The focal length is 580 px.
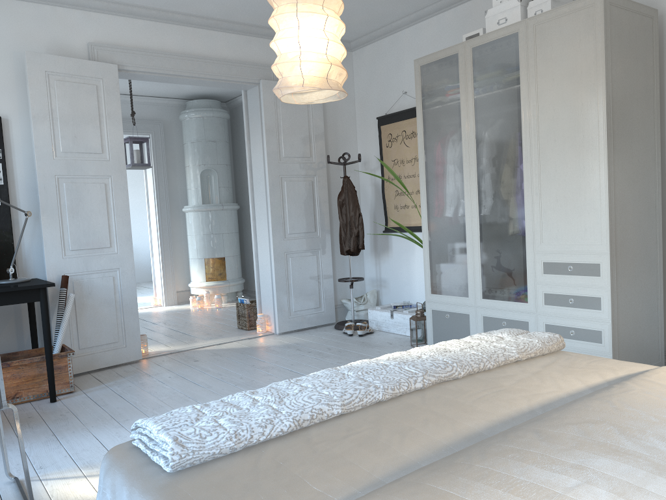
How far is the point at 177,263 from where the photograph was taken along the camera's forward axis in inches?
316

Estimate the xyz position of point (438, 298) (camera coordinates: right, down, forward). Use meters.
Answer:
(0.78, 0.28, 4.24)

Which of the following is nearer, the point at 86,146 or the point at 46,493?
the point at 46,493

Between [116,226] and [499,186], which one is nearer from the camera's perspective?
[116,226]

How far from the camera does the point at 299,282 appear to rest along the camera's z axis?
5.51m

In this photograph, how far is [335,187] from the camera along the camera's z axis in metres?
5.84

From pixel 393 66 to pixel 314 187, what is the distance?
4.47ft

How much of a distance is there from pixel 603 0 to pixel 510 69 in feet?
9.66

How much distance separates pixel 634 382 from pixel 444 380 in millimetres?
488

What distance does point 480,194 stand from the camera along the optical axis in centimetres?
635

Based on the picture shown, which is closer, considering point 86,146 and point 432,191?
point 86,146

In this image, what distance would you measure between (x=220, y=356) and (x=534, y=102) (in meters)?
2.99

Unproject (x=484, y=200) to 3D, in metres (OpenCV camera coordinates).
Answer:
(1.59, -0.63, 6.03)

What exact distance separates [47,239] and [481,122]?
4485mm

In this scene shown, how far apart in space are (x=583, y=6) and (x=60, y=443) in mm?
3613

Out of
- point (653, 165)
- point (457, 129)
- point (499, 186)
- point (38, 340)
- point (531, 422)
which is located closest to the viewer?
point (531, 422)

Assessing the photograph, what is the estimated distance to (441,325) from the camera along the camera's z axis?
4.25 meters

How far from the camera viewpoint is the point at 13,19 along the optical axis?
4.12 meters

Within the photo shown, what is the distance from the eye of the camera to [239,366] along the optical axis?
432cm

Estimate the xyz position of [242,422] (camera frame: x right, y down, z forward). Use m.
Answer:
(-0.21, 0.38, 1.34)

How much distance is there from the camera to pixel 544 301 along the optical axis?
139 inches

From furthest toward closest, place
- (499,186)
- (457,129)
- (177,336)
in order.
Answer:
(457,129), (499,186), (177,336)

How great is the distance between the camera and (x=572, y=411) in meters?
1.25
